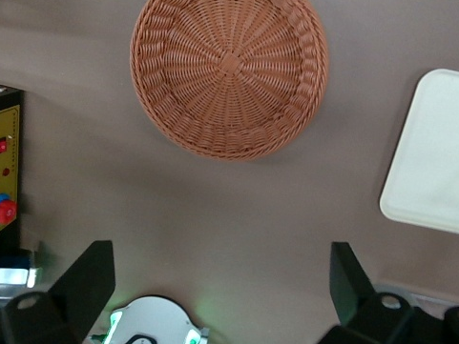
1. Vertically, in the tool's frame, how far is it from the tool tip's line to the basket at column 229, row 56, in cm? Round it.
Up 9 centimetres.
2. What's the z-distance of the basket from the camera, in cm? Round it.
58 centimetres.
